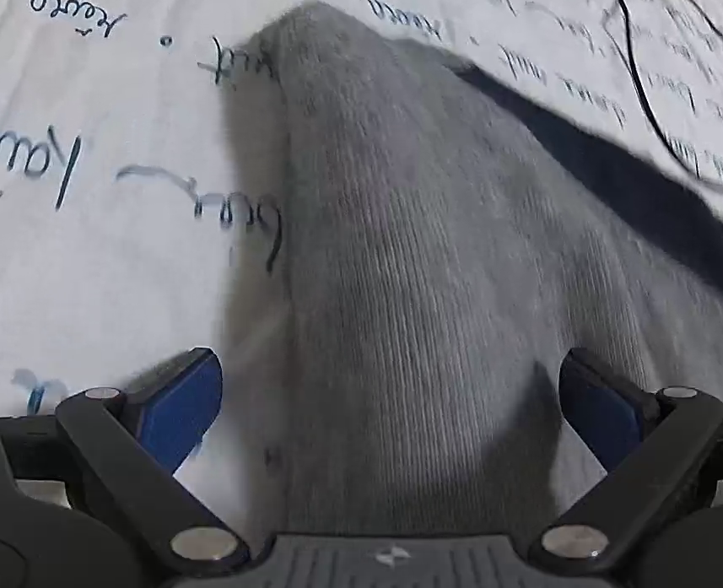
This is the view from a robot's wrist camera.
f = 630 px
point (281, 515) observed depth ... 14.0 centimeters
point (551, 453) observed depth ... 13.6 centimeters
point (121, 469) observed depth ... 7.9 centimeters
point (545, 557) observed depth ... 6.3 centimeters
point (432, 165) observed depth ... 16.9 centimeters
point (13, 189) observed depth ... 15.1 centimeters
